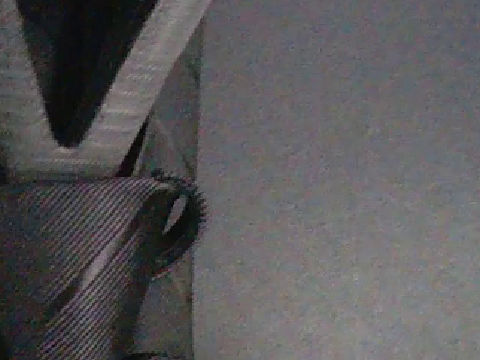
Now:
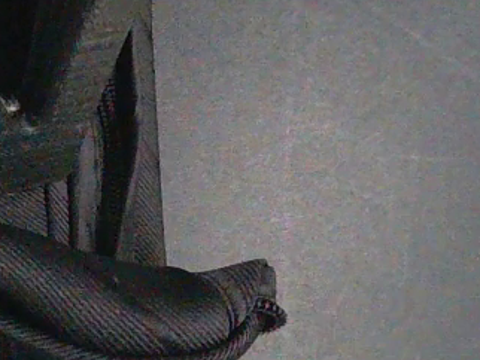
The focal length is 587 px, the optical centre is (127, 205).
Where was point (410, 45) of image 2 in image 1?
[479, 137]
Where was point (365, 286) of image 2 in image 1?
[458, 359]
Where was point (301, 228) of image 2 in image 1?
[383, 289]
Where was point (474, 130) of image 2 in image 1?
out of view
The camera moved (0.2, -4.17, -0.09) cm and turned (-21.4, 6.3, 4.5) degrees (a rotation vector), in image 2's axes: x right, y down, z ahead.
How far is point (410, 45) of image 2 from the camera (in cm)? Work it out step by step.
Same point in image 1: (479, 137)
Lens distortion: small
Corrected for the turn = (479, 137) rotated by (21.4, -6.3, -4.5) degrees = (419, -124)
Parallax in y = -124 − 45 = -169 px
Pixels from centre = -124 − 205 = -329 px
Depth = (focal length × move down − pixels from centre × move ahead) ÷ parallax = (587 × (-4.17) − (-329) × (-0.09)) ÷ (-169) = (-2447.79 − 29.61) ÷ (-169) = -2477.4 ÷ (-169) = 14.7 cm
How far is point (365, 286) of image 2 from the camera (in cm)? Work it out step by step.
Same point in image 1: (458, 359)
Lens distortion: small
Corrected for the turn = (458, 359) rotated by (21.4, -6.3, -4.5) degrees = (374, 112)
Parallax in y = 112 − 286 = -174 px
Pixels from centre = 112 − 205 = -93 px
Depth = (focal length × move down − pixels from centre × move ahead) ÷ parallax = (587 × (-4.17) − (-93) × (-0.09)) ÷ (-174) = (-2447.79 − 8.37) ÷ (-174) = -2456.16 ÷ (-174) = 14.1 cm
